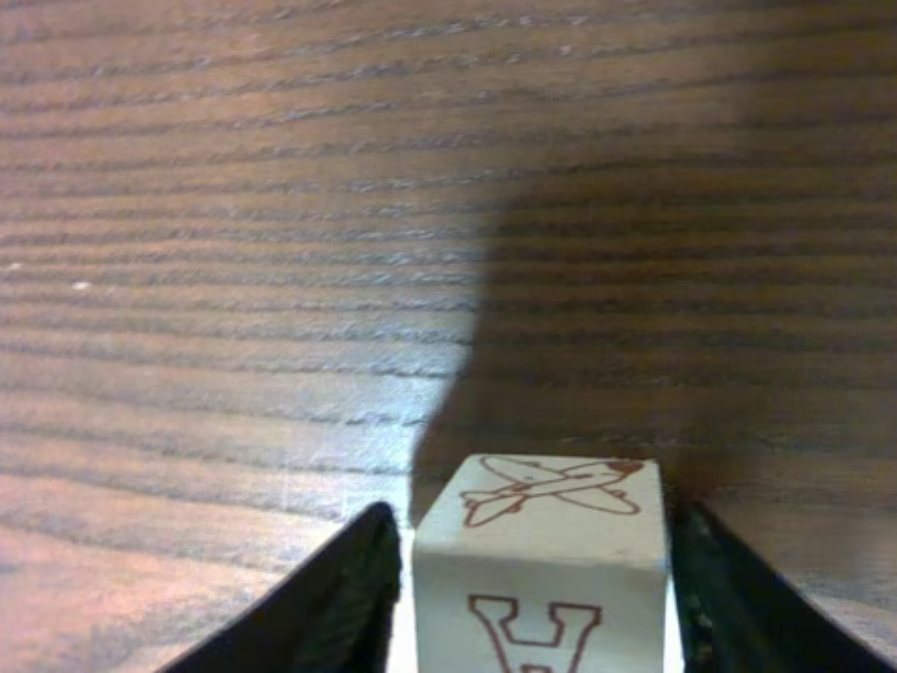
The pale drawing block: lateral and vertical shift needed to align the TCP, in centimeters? Slide 0.2 centimeters right and 2.0 centimeters up.
